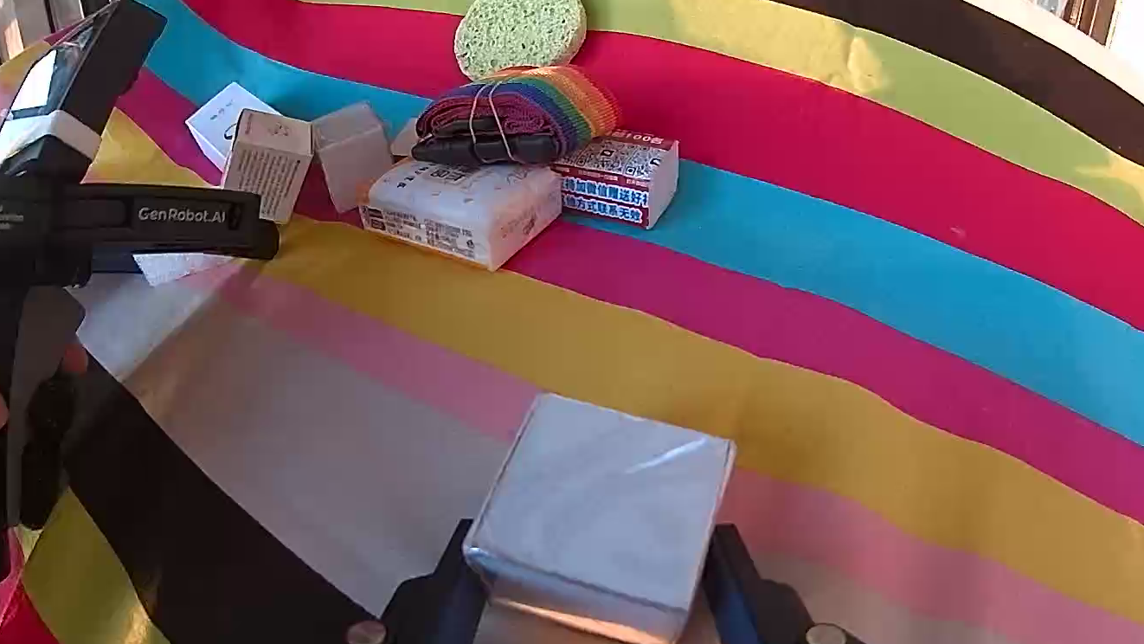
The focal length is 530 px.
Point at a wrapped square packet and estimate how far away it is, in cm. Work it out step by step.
Pixel: (605, 518)
Endpoints: (491, 487), (707, 550)
Apparent span = sqrt((707 - 491)^2 + (550 - 487)^2) = 225 px
Real span ≈ 4.3 cm
Distance = focal length * real span / apparent span = 530 * 4.3 / 225 = 10.1 cm
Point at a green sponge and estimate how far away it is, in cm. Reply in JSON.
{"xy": [520, 28], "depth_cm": 24.1}
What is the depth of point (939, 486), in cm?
13.7
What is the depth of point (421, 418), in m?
0.15
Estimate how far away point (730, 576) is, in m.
0.09
